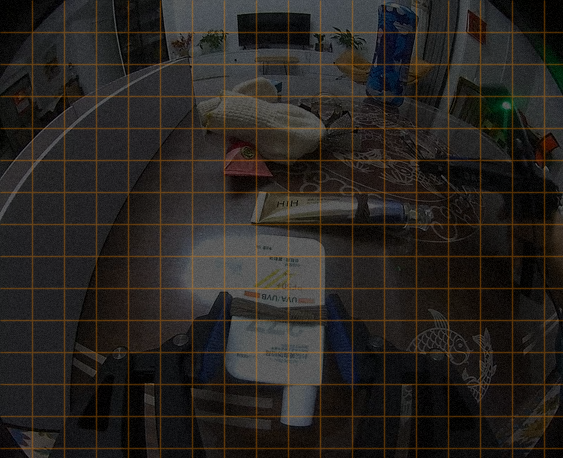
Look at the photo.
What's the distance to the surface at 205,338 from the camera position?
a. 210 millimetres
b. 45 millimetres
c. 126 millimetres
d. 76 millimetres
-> d
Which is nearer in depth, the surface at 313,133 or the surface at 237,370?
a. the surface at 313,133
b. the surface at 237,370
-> b
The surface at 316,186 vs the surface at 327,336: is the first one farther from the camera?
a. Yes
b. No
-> a
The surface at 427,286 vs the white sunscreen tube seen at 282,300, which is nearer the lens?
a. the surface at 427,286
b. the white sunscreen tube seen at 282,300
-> b
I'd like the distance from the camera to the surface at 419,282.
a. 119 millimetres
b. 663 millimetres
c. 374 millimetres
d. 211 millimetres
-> a
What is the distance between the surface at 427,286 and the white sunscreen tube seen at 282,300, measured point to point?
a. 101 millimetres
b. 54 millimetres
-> a
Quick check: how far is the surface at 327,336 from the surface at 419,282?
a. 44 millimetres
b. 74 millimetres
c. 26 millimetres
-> b
